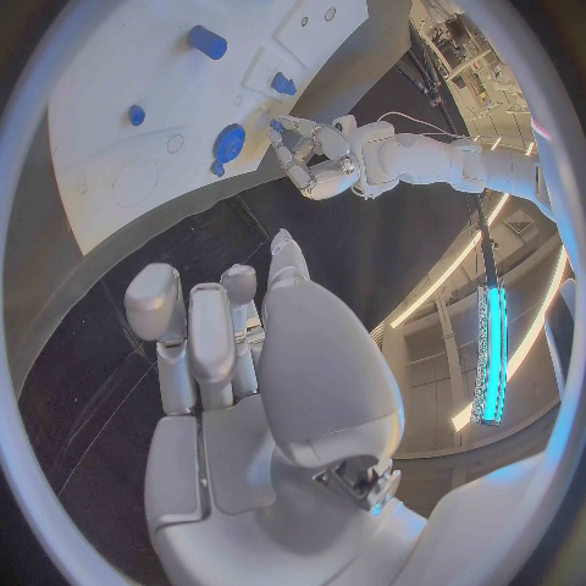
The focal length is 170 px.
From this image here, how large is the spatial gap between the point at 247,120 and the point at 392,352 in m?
2.683

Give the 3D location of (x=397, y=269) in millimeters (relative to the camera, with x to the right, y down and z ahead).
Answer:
(707, -117, 911)

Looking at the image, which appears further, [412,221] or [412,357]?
[412,357]

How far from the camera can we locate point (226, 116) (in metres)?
0.176

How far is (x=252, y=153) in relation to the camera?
12.26 inches

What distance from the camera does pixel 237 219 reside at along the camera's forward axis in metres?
0.990

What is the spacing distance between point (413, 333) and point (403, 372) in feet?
2.199

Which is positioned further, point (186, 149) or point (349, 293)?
point (349, 293)

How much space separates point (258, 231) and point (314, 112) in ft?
2.475

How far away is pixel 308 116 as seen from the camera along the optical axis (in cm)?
34.5

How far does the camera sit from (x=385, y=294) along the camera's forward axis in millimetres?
1022

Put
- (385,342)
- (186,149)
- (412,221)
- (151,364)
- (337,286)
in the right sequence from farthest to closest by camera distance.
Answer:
(385,342) → (337,286) → (412,221) → (151,364) → (186,149)

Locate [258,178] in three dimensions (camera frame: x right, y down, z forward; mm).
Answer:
(-89, -279, 456)

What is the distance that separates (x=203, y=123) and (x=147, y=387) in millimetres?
722

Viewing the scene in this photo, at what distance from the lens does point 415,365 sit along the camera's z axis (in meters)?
2.218

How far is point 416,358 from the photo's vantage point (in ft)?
7.434

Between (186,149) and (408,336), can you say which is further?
(408,336)

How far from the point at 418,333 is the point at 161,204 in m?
3.457

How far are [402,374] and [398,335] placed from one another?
0.523m

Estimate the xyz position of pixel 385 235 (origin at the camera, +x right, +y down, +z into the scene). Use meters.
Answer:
(0.567, -0.265, 0.831)

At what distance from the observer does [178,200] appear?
238mm

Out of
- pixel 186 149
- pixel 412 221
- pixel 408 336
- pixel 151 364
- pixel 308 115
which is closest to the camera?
pixel 186 149

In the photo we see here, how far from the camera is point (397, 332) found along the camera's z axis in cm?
232.6
